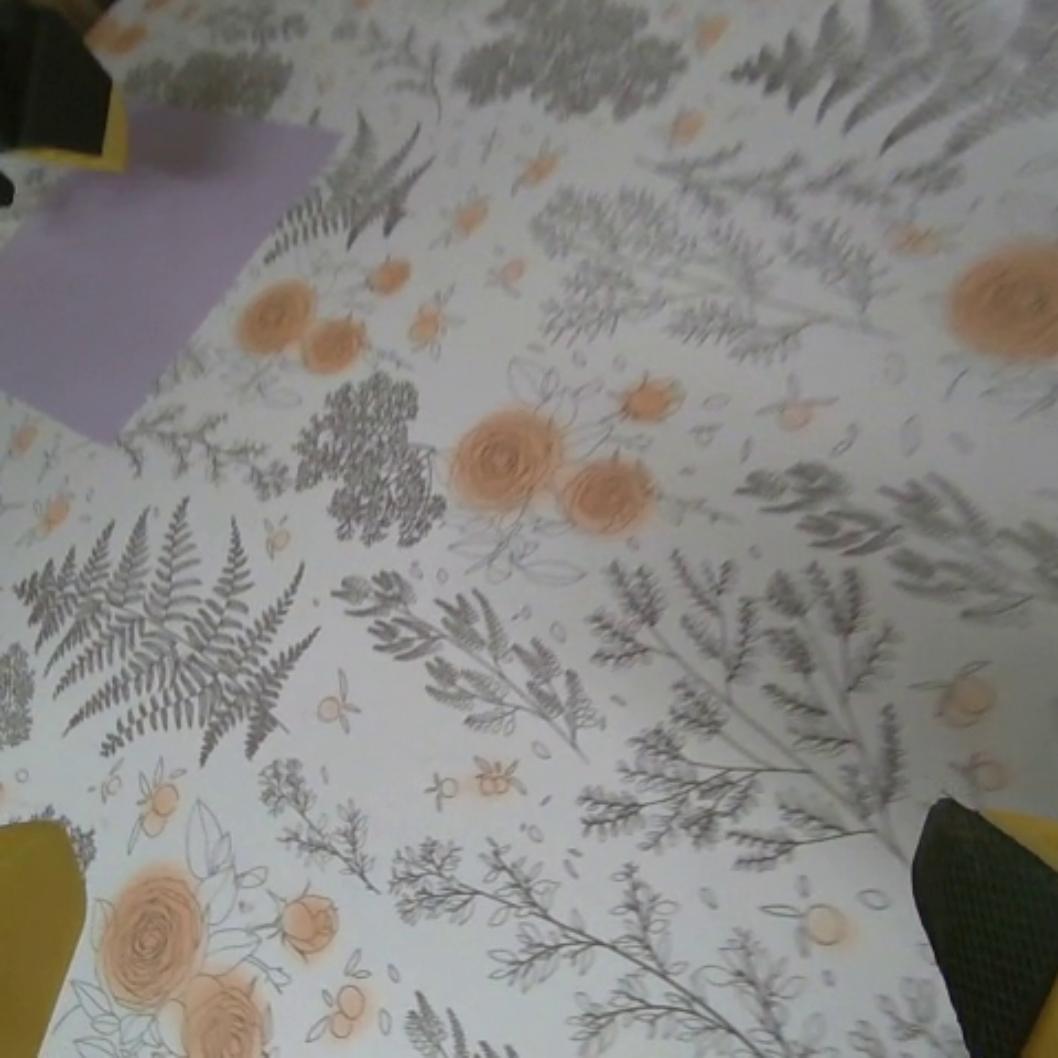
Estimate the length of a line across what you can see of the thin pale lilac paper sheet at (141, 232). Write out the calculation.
True size ~ 19.4 cm
Edges: (15, 395), (231, 117)
Size in the image = sqrt((231 - 15)**2 + (395 - 117)**2) = 352 px
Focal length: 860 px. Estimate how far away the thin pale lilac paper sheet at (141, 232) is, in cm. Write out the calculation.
Depth = focal length * true size / size in the image = 860 * 19.4 / 352 = 47.4 cm
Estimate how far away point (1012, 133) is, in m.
0.292
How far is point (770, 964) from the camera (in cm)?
21.1
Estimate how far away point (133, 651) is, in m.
0.328
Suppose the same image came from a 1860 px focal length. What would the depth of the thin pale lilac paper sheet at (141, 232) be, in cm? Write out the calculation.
Depth = focal length * true size / size in the image = 1860 * 19.4 / 352 = 102.5 cm
